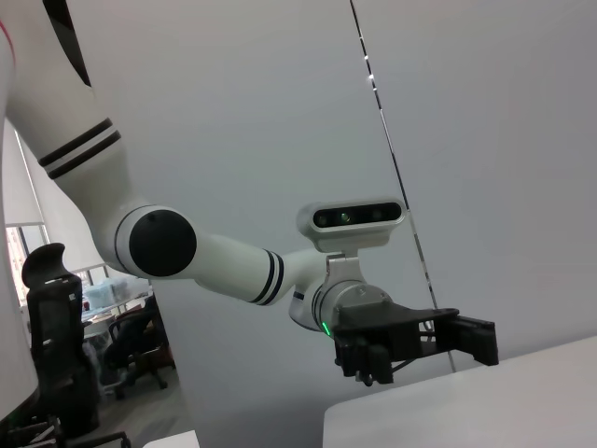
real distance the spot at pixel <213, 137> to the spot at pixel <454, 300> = 17 inches
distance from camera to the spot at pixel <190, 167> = 33 inches
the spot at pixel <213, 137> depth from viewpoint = 33 inches
